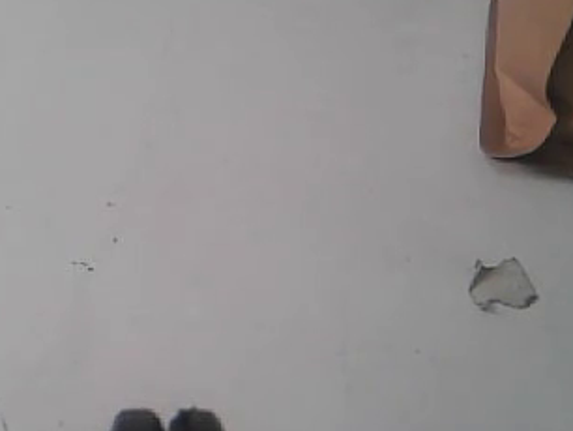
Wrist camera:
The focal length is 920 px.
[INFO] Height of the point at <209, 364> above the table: 0.0 inches.
